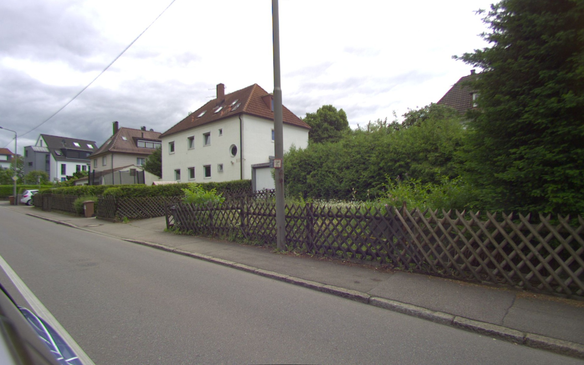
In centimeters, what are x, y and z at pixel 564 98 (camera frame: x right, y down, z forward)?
(351, -102, 383)

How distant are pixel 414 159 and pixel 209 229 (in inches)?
256

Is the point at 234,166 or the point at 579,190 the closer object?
the point at 579,190

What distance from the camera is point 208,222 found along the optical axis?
9.20m

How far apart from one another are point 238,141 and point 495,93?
20.6 metres

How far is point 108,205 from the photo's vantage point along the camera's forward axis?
49.8 ft

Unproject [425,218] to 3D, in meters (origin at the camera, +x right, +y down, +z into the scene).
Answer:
(2.27, 0.60, 5.00)

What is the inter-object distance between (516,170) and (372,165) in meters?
5.76

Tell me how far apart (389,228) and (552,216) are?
2704 millimetres

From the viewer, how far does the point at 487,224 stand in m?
4.44

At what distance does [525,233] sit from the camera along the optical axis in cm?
412

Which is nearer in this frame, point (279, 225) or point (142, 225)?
point (279, 225)

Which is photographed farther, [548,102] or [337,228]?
[337,228]

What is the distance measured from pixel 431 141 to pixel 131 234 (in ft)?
34.1

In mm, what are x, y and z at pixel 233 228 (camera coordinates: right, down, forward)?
(-1464, 1239, 8252)

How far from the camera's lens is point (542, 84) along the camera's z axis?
429 centimetres

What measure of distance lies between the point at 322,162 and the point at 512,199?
23.3 ft

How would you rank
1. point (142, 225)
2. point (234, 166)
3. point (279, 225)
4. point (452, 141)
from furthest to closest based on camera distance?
point (234, 166), point (142, 225), point (452, 141), point (279, 225)

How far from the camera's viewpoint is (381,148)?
9886mm

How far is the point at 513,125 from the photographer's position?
474 centimetres

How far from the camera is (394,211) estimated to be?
5.49 metres

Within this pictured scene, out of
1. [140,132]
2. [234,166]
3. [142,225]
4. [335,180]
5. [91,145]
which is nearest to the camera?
[335,180]

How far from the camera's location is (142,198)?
50.1 ft
